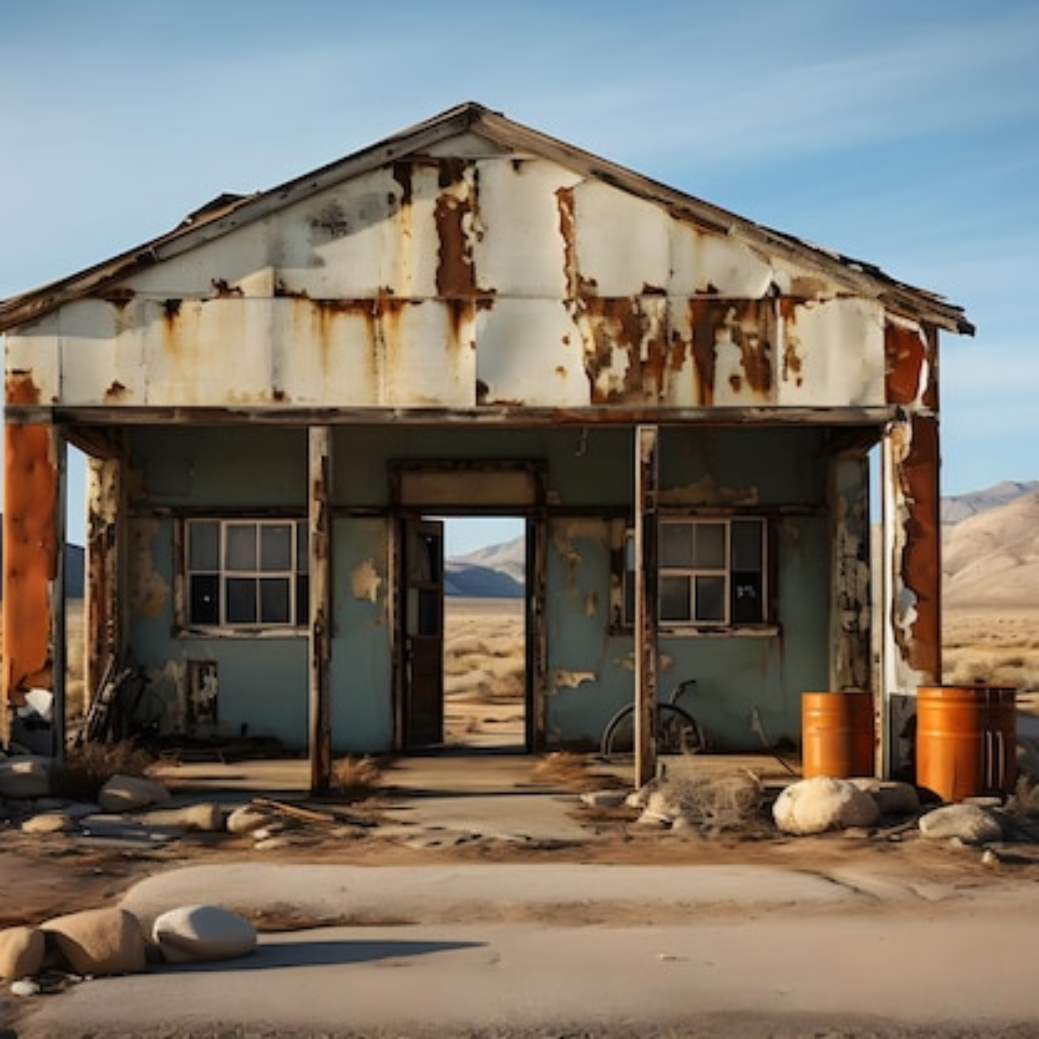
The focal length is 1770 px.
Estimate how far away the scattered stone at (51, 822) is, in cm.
1206.2
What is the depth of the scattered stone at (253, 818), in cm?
1239.8
